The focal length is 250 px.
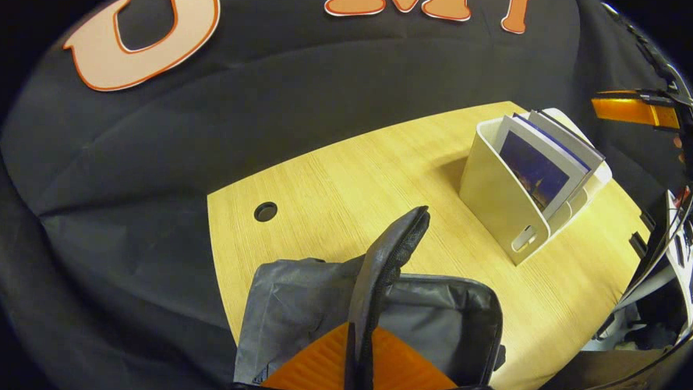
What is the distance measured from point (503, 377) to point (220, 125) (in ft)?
2.549

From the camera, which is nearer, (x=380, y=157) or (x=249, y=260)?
(x=249, y=260)

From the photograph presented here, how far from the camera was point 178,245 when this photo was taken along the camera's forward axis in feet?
1.816

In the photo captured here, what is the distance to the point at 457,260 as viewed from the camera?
1.404ft

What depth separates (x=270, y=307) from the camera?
34.0cm

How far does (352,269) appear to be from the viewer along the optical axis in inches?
15.11

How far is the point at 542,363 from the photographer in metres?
0.241

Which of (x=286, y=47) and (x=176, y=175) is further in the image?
(x=176, y=175)

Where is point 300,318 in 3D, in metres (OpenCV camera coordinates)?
(-0.073, 0.211, 0.332)

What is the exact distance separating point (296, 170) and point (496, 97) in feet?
2.483

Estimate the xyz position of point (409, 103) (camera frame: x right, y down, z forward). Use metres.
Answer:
(0.174, -0.301, 0.653)

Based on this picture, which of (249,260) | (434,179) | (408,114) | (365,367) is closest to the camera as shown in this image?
(365,367)

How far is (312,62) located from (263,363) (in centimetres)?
62.0

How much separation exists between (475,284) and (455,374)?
6.72 inches

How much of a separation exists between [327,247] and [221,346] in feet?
1.937

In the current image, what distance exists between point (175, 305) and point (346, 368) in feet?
2.601

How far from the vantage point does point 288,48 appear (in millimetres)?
395

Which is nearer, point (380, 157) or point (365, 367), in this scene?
point (365, 367)

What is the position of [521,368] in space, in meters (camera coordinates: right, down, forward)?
(0.312, 0.333, 0.250)

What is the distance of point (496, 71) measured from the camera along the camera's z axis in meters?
0.611

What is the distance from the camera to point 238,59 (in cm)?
36.8

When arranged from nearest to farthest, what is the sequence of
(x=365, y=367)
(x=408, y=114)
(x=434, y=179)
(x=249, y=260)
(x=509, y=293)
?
(x=365, y=367), (x=509, y=293), (x=249, y=260), (x=434, y=179), (x=408, y=114)

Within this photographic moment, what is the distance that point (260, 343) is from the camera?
302mm
